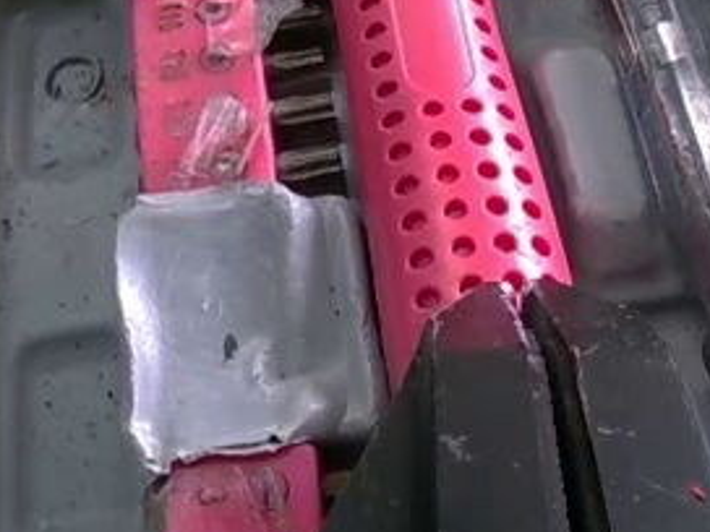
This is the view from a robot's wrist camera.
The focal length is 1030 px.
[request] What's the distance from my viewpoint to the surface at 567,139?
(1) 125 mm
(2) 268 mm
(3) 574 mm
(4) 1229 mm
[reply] (1) 125 mm
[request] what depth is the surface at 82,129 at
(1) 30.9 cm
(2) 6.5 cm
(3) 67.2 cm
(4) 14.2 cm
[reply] (4) 14.2 cm
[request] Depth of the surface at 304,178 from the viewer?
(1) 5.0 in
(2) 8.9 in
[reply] (1) 5.0 in
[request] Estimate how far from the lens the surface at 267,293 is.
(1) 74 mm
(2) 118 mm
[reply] (2) 118 mm
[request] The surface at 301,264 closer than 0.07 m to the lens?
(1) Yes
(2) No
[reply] (2) No
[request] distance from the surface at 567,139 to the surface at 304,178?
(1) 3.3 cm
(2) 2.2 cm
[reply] (1) 3.3 cm
